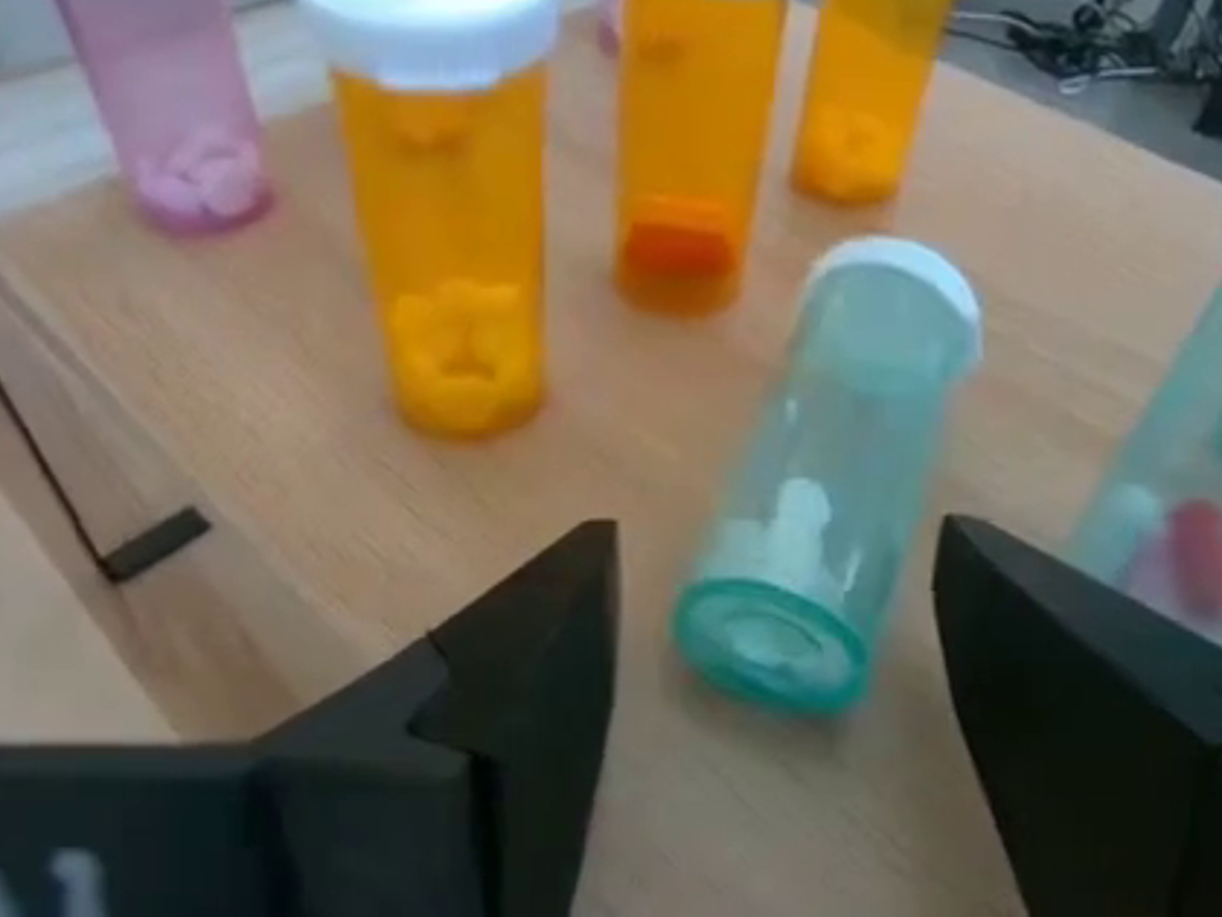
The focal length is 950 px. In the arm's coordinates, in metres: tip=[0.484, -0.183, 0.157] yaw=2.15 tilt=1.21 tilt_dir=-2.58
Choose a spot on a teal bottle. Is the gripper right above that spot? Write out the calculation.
Teal bottle: pixel (821, 467)
Going straight down, the gripper lands at: (783, 556)
Gap right in the image ≈ 0.003 m
Gap up in the image ≈ 0.005 m
Image right, in the arm's axes = (cos(yaw), sin(yaw)) = (cos(2.15), sin(2.15)) = (-0.547, 0.837)
Image up, in the arm's axes = (-sin(yaw), cos(yaw)) = (-0.837, -0.547)
Move = gap right × image right + gap up × image up = 0.003 × (-0.547, 0.837) + 0.005 × (-0.837, -0.547) = (-0.006, 0.000) m
Goal = tip + move = (0.484, -0.183) + (-0.006, 0.000) = (0.478, -0.183) m
Distance to move = √((-0.006)² + 0.000²) = 0.006 m
Lined up (within 0.02 m)? 0.006 < 0.02, so yes
